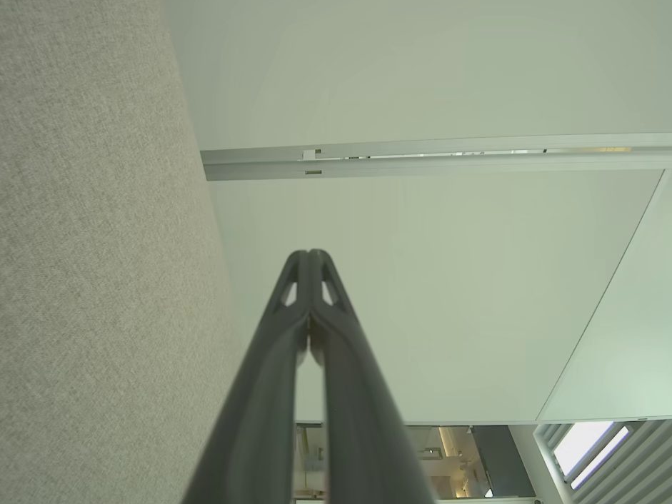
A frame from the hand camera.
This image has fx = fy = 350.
[request] Depth reading at the spot at <570, 160>, in cm?
[reply] 71.4
[request] What's the range from the camera to the spot at <479, 410>, in cm?
[reply] 119.9
[request] How much further from the lens than the spot at <412, 189> is the spot at <413, 348>, in cm?
[reply] 27.5
[request] Of the spot at <41, 204> and the spot at <170, 241>, is the latter farther from the camera? Return a boolean.
[reply] true
[request] Does the spot at <610, 242> sit beyond the 40cm mark from the camera? Return a boolean.
[reply] true
